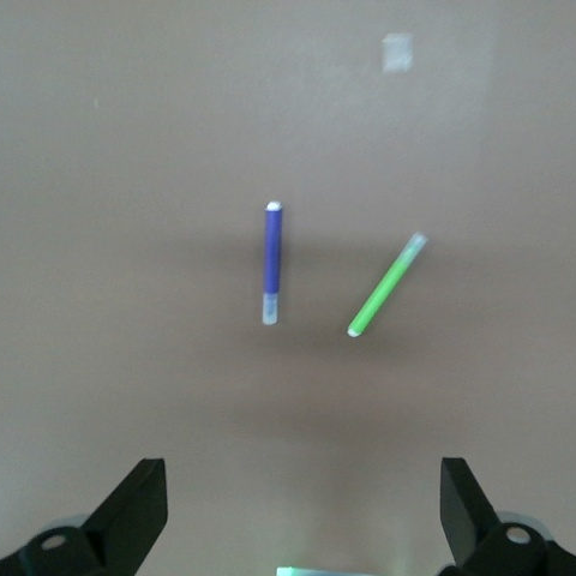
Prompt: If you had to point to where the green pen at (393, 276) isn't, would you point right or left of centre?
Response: left

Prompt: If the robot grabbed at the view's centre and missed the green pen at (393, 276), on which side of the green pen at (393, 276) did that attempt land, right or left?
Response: left

